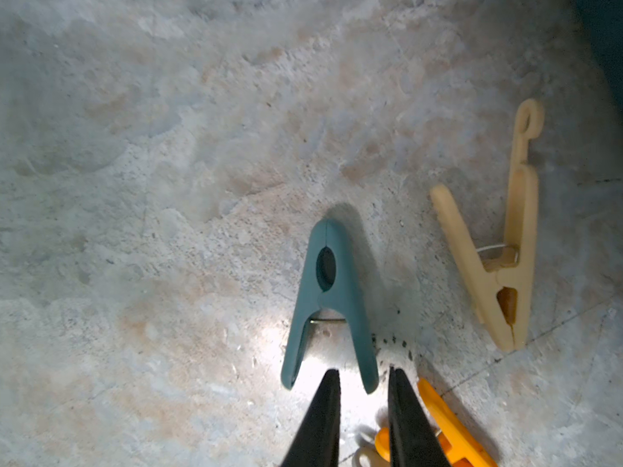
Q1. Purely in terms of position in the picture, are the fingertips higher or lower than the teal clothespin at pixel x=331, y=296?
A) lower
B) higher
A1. A

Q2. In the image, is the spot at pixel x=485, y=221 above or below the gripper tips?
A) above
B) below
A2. A

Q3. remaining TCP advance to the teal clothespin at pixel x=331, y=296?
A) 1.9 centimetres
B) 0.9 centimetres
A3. A

